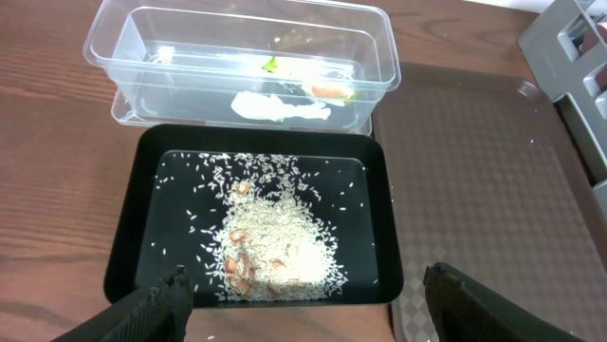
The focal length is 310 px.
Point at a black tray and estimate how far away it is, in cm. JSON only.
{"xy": [153, 222], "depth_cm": 32.5}
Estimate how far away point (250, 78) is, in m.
0.315
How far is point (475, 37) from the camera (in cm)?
55.3
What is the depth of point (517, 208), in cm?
39.7
